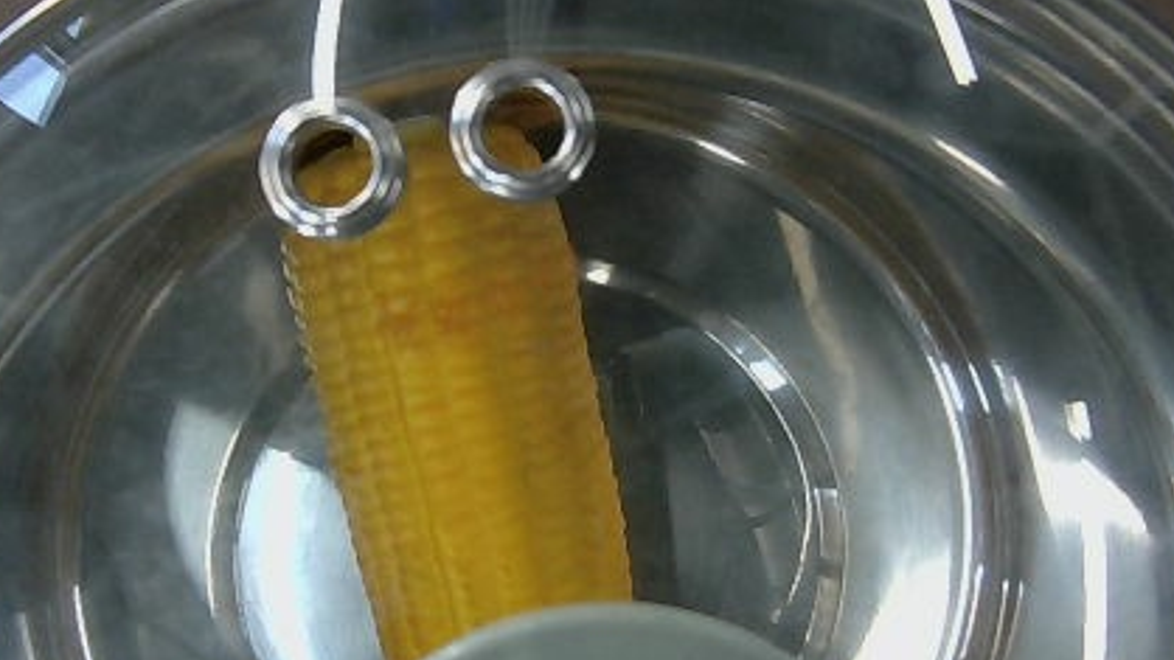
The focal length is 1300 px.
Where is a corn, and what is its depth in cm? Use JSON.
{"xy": [445, 321], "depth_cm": 21.2}
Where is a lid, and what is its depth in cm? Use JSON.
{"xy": [987, 374], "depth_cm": 25.3}
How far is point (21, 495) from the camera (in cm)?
21.4
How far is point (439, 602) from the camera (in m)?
0.226
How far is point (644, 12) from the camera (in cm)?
19.3
